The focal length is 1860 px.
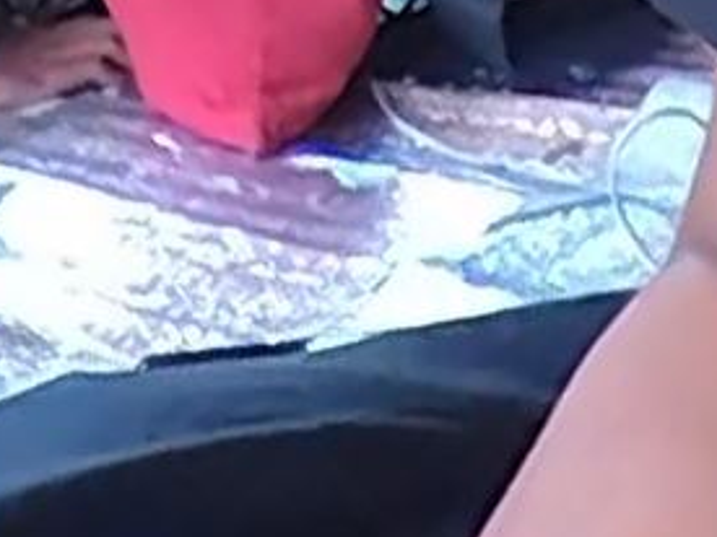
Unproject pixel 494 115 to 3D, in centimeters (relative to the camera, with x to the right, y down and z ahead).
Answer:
(9.1, -10.2, 123.9)

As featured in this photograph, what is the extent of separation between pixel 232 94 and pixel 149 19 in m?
0.07

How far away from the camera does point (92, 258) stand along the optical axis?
985mm

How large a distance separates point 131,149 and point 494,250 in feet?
0.97

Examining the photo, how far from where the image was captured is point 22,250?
1.03 meters

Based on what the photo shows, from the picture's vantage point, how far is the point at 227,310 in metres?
0.93

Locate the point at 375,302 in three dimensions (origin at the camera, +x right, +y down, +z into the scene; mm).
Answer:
(8, 16, 914)

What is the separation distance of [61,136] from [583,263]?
1.330ft

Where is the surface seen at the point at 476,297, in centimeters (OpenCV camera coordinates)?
(5.8, 1.4, 92.4)

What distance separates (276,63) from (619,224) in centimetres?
28.8

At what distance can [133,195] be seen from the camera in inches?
42.87

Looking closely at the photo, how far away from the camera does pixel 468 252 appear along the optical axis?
0.98 m

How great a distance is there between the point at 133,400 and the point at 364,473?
59 millimetres

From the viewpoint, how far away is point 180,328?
0.91 m

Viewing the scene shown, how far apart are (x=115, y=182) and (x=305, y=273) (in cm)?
19.4

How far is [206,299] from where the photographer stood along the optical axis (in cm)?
94.4

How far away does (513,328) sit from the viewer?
445mm

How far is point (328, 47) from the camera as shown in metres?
1.22
